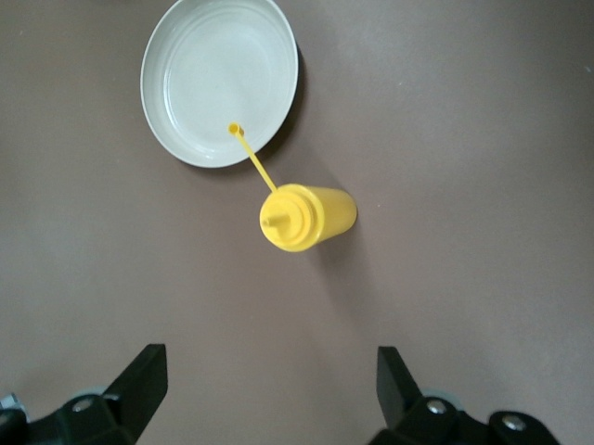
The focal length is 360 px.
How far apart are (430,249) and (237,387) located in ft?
0.929

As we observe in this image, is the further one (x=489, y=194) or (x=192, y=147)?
(x=192, y=147)

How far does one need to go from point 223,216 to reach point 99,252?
0.202 meters

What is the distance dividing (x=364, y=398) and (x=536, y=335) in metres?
0.183

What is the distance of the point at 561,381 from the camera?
329 millimetres

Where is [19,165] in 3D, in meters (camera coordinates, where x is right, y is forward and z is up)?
(-0.420, 0.533, 0.088)

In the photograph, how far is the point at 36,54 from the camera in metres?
0.508

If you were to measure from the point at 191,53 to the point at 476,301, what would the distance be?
16.35 inches

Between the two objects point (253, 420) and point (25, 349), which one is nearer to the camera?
point (253, 420)

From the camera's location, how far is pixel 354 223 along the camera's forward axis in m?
0.380

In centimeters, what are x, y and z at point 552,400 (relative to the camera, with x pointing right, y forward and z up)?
(23.7, 33.2, -16.5)

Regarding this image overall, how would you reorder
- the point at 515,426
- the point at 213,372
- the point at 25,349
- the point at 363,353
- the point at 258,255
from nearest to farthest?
the point at 515,426, the point at 363,353, the point at 258,255, the point at 213,372, the point at 25,349

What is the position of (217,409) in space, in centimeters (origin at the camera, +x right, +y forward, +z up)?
(-10.3, 45.0, -23.4)

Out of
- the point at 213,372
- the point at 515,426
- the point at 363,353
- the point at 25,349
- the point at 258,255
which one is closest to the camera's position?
the point at 515,426

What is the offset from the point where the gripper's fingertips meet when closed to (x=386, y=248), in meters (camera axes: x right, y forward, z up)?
(0.101, 0.208, 0.034)

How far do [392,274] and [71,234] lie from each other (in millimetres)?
445

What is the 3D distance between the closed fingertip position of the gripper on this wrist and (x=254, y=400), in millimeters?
312

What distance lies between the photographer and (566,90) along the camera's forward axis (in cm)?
31.4

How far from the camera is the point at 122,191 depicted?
476 mm

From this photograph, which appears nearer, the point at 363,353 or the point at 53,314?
the point at 363,353

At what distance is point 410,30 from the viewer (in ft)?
1.152

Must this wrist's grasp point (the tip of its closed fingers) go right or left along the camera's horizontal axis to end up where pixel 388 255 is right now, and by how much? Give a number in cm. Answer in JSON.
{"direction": "right", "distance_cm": 10.3}

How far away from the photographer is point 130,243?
477 mm

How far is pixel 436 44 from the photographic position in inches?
13.57

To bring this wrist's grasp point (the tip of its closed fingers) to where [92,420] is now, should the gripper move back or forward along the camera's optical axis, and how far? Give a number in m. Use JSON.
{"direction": "back", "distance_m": 0.065}

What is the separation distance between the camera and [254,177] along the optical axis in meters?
0.415

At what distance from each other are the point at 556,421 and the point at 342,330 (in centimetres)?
21.3
